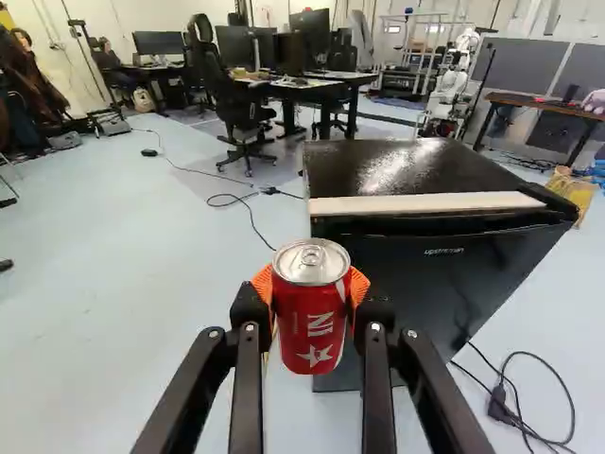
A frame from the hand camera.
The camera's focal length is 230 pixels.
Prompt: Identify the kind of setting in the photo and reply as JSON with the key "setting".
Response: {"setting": "indoor lab or workshop"}

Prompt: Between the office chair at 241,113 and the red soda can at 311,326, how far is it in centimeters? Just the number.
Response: 216.0

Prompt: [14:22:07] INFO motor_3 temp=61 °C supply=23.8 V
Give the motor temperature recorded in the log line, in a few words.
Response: 61 °C

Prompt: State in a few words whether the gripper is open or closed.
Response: Closed around an object

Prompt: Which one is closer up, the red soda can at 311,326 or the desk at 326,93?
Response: red soda can

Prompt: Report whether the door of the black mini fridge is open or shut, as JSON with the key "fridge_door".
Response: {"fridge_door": "shut"}

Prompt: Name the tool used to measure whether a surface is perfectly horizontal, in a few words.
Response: A spirit level

